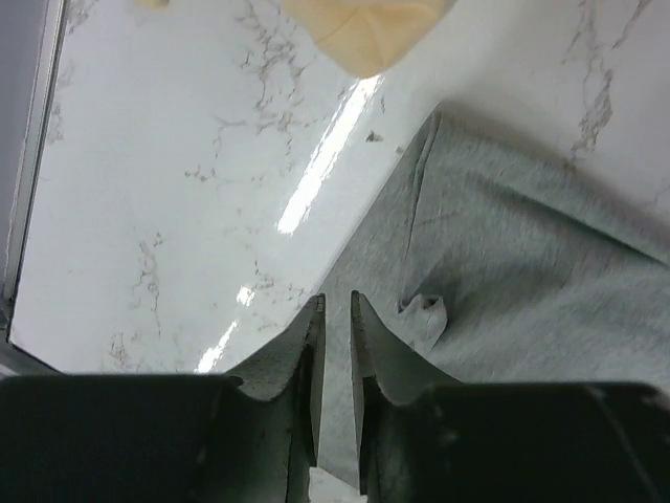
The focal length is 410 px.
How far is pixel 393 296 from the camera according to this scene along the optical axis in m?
0.25

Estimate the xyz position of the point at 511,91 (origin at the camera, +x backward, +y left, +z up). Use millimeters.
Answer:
(-187, -78, 74)

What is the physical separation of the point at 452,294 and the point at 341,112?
11.8 centimetres

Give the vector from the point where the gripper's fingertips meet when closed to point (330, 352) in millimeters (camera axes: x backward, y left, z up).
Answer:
(-130, 6, -49)

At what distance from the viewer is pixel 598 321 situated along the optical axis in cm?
22.5

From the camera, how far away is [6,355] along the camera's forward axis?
379mm

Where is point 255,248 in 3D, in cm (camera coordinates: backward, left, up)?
(-25.7, 5.3, 0.3)

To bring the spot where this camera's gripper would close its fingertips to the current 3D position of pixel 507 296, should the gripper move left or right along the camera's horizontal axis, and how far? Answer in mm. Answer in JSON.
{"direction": "right", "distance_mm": 88}

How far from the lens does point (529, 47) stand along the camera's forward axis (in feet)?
0.58

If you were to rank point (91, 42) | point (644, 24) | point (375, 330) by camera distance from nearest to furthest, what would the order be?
1. point (375, 330)
2. point (644, 24)
3. point (91, 42)

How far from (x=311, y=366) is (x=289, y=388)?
0.064 feet

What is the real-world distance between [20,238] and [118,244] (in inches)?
3.41

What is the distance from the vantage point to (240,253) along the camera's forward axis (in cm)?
26.0

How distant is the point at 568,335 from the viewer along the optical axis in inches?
9.24

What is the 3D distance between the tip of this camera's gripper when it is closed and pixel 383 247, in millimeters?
93

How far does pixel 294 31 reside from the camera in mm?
196

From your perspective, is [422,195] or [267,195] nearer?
[422,195]

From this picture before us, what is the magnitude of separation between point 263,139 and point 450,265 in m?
0.12

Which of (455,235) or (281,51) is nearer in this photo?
(281,51)

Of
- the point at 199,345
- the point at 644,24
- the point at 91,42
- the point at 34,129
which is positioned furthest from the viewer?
the point at 199,345

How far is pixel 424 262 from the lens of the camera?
0.23 m

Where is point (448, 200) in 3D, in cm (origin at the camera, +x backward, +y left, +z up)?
(-21.4, -5.6, 2.7)

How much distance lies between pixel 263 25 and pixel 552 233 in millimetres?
174

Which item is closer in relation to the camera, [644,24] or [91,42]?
[644,24]

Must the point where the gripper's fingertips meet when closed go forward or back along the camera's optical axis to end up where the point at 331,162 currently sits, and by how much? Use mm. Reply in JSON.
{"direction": "forward", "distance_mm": 72}

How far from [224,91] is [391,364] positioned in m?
0.18

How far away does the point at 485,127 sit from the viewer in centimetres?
19.7
